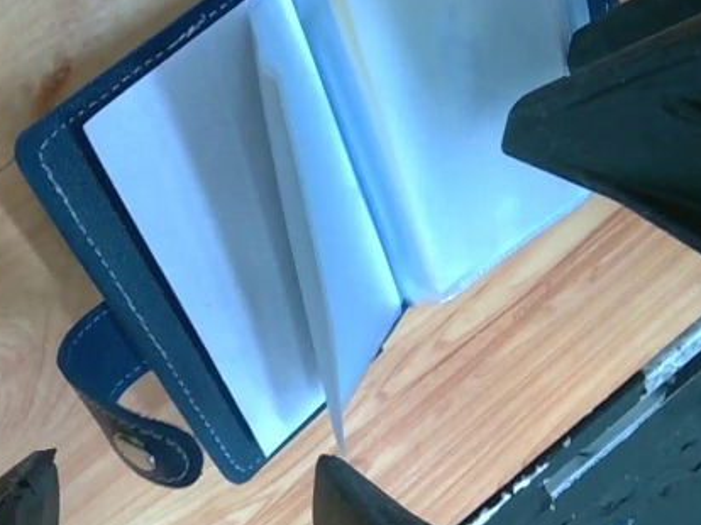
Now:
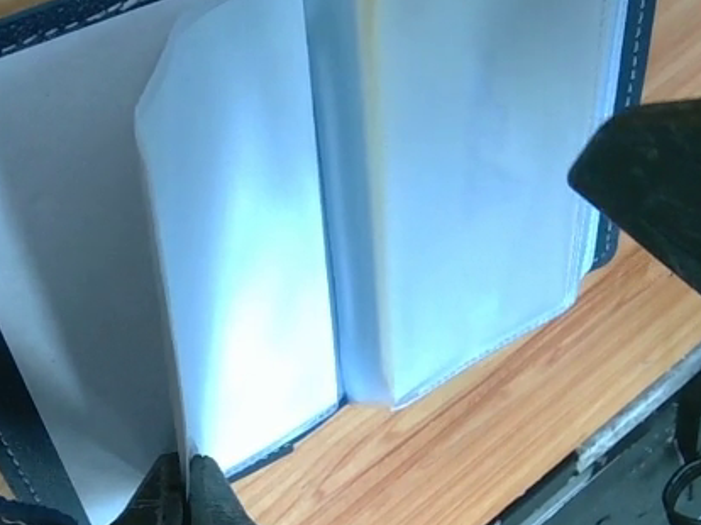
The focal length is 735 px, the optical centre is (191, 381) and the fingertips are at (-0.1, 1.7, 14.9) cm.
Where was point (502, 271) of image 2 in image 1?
[507, 178]
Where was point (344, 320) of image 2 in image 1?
[388, 239]
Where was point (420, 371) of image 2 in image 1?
[459, 267]
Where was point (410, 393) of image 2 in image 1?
[453, 287]
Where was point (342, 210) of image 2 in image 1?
[364, 157]
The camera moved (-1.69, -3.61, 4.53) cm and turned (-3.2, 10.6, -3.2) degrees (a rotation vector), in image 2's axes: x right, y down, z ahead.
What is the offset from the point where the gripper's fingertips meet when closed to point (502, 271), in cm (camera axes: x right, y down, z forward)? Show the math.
Match in image 1: (507, 178)
Lens distortion: small
With the camera's turn undone = (507, 178) rotated by (3.2, -10.6, 3.2) degrees = (371, 160)
Disparity in x = 371 - 502 = -131 px
Pixels from centre = 371 - 191 = 180 px
Depth = (focal length × move right - pixels from centre × move ahead) / disparity = (735 × (-1.69) - 180 × 4.53) / (-131) = (-1242.15 - 815.4) / (-131) = -2057.55 / (-131) = 15.7 cm
Right of the camera = (x - centre x) × depth / focal length = (502 - 191) × 15.7 / 735 = 6.6 cm
Down from the camera = (y - centre y) × depth / focal length = (271 - 381) × 15.7 / 735 = -2.3 cm
Offset = (right, down, depth) - fingertips = (6.6, -2.3, 15.7) - (-0.1, 1.7, 14.9) = (6.7, -4.0, 0.8) cm
Would the fingertips close on that exact spot? no
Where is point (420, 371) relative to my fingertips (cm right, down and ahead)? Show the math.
Match in image 1: (459, 267)
Lens distortion: small
With the camera's turn undone = (459, 267) rotated by (3.2, -10.6, 3.2) degrees = (322, 242)
Disparity in y = 242 - 371 = -129 px
Pixels from centre = 242 - 381 = -139 px
Depth = (focal length × move down - pixels from centre × move ahead) / disparity = (735 × (-3.61) - (-139) × 4.53) / (-129) = (-2653.35 - (-629.67)) / (-129) = -2023.68 / (-129) = 15.7 cm
Right of the camera = (x - centre x) × depth / focal length = (420 - 191) × 15.7 / 735 = 4.9 cm
Down from the camera = (y - centre y) × depth / focal length = (371 - 381) × 15.7 / 735 = -0.2 cm
Offset = (right, down, depth) - fingertips = (4.9, -0.2, 15.7) - (-0.1, 1.7, 14.9) = (5.0, -1.9, 0.8) cm
Would the fingertips close on that exact spot? no
